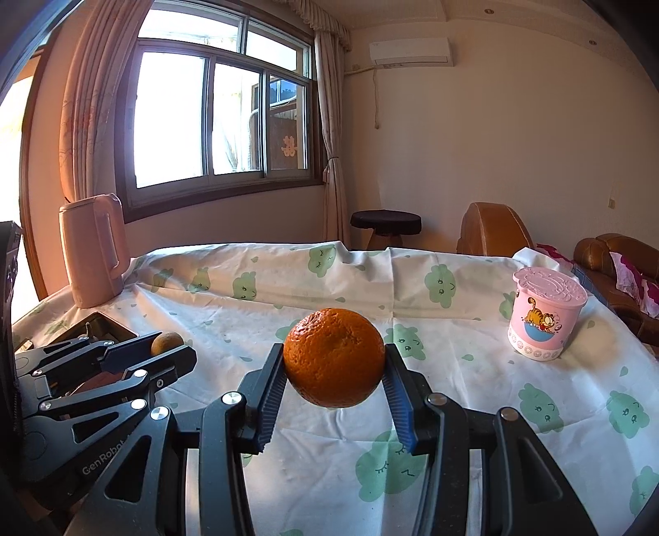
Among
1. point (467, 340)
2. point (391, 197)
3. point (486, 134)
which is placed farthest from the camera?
point (391, 197)

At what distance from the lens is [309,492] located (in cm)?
12.1

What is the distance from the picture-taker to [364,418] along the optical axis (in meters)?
0.177

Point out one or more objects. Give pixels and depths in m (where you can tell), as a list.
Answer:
- table (412,288): 0.324 m
- pink kettle (93,251)
- pink lidded cup (543,317): 0.194 m

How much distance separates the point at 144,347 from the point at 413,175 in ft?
7.941

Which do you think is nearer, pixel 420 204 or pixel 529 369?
pixel 529 369

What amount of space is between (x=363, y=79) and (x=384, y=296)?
262.2cm

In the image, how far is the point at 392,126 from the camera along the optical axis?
2.017 metres

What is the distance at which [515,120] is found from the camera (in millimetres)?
1418

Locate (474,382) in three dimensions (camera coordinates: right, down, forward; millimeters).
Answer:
(135, 94, 201)

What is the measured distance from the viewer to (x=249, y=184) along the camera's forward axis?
1544mm

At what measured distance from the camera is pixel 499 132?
155.4 cm

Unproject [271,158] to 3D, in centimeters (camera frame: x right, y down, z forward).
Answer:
(-48.1, -98.5, 178.0)

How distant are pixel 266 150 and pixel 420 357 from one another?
1.851 m

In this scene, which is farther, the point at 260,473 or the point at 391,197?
the point at 391,197

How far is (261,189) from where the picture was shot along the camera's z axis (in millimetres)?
1622

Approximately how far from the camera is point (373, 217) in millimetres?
1970

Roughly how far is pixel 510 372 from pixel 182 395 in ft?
1.074
